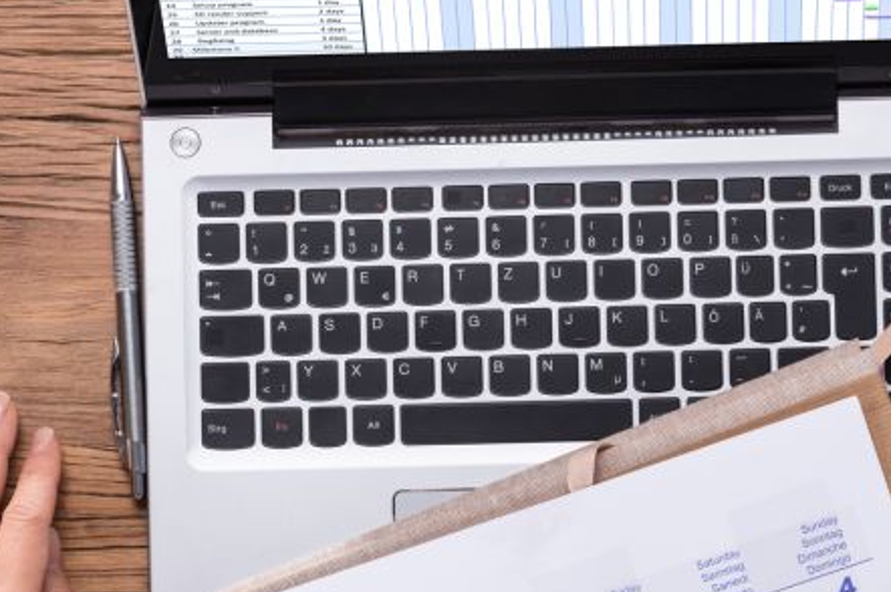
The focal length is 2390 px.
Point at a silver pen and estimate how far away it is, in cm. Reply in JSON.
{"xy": [125, 325], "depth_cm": 96.0}
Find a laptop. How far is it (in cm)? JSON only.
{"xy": [535, 91], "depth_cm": 96.2}
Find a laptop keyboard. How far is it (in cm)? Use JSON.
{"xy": [535, 303], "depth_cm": 96.4}
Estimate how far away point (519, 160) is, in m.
0.965
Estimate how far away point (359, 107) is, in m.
0.963
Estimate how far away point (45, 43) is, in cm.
98.4
